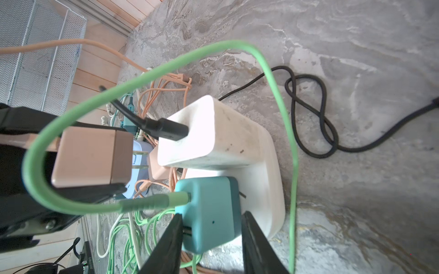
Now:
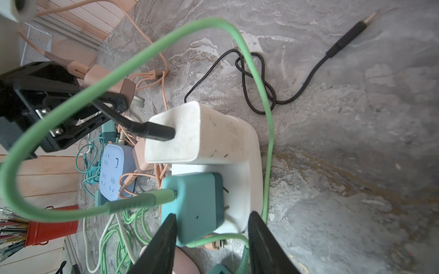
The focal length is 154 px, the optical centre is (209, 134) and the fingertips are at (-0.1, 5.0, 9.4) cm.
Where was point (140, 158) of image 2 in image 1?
[154, 165]
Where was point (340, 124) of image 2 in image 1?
[437, 206]
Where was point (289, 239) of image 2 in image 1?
out of view
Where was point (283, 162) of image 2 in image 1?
[336, 227]
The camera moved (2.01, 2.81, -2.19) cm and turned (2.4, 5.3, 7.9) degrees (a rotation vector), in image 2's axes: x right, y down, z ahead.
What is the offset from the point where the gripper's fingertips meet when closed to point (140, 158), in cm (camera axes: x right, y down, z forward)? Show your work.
In image 1: (154, 165)
Lens distortion: small
Without the rotation = (154, 165) rotated by (-2.4, -5.3, -7.9) degrees = (142, 182)
Parallax in y = 182 − 158 = 24 px
Pixels from centre = 182 − 134 = 48 px
Depth = (focal length × move down − pixels from centre × move ahead) / parallax = (154 × 2.81 − 48 × (-2.19)) / 24 = (432.74 − (-105.12)) / 24 = 537.86 / 24 = 22.4 cm
Right of the camera ≈ -10.0 cm
Down from the camera ≈ 3.3 cm
Offset = (right, down, depth) − fingertips = (-10.0, 3.3, 22.4) − (-0.1, 5.0, 9.4) = (-9.9, -1.7, 13.0) cm
Between the fingers? no
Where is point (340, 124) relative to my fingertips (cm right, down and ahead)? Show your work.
In image 1: (437, 206)
Lens distortion: small
Without the rotation = (437, 206) rotated by (-2.4, -5.3, -7.9) degrees = (407, 177)
Parallax in x = 407 − 340 = 67 px
Pixels from centre = 407 − 209 = 198 px
Depth = (focal length × move right − pixels from centre × move ahead) / parallax = (154 × 2.01 − 198 × (-2.19)) / 67 = (309.54 − (-433.62)) / 67 = 743.16 / 67 = 11.1 cm
Right of the camera = (x − centre x) × depth / focal length = (340 − 209) × 11.1 / 154 = 9.4 cm
Down from the camera = (y − centre y) × depth / focal length = (124 − 134) × 11.1 / 154 = -0.7 cm
Offset = (right, down, depth) − fingertips = (9.4, -0.7, 11.1) − (-0.1, 5.0, 9.4) = (9.5, -5.7, 1.7) cm
Between the fingers? no
